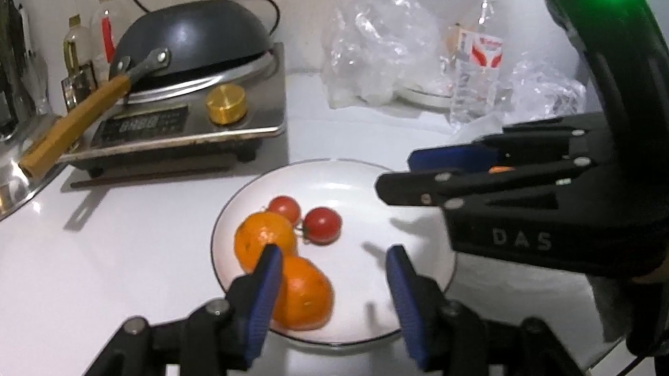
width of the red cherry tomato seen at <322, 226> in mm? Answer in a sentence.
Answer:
My estimate is 29 mm.
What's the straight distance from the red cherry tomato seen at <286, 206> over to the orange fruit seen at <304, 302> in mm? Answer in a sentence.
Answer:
I'd say 95 mm.
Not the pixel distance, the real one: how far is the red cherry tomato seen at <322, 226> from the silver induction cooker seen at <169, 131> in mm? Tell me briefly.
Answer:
About 182 mm, straight-line.
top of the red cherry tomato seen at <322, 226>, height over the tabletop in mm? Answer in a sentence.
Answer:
It reaches 32 mm.
